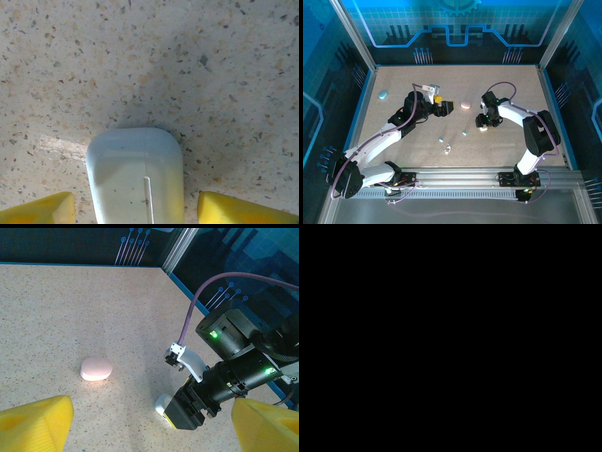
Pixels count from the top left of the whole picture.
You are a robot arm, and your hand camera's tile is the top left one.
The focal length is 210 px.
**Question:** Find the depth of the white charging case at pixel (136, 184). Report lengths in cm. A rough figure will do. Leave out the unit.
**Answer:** 9

